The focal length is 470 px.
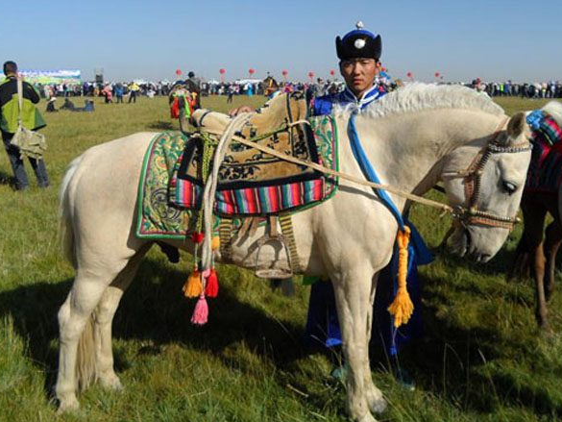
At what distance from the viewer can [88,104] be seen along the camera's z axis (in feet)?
95.3

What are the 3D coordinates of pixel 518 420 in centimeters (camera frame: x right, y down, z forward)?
(140, 124, 274)

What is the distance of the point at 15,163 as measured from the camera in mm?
8154

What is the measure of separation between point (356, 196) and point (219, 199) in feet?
2.50

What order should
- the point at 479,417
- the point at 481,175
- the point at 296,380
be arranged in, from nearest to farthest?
1. the point at 481,175
2. the point at 479,417
3. the point at 296,380

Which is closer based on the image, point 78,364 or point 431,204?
point 431,204

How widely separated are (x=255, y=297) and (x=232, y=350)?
0.92 m

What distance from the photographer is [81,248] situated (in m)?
2.80

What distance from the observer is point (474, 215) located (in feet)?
8.03

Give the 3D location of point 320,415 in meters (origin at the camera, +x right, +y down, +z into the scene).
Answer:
(0.23, 1.22, 2.78)

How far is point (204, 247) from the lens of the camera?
2608mm

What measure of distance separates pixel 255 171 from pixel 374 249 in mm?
784

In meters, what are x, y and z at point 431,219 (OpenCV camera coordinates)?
(2.13, 0.12, 6.56)

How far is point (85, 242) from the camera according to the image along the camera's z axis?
2763mm

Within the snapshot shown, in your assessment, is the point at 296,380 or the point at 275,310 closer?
the point at 296,380

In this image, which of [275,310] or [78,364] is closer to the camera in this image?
[78,364]

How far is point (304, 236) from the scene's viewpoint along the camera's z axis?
2652mm

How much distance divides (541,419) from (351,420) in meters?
1.14

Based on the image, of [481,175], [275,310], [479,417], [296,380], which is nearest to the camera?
[481,175]

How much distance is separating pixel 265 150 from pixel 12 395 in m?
2.25

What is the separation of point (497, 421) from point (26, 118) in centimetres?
845

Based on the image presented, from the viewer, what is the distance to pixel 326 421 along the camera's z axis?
2.80m

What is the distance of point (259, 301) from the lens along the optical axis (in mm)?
4551
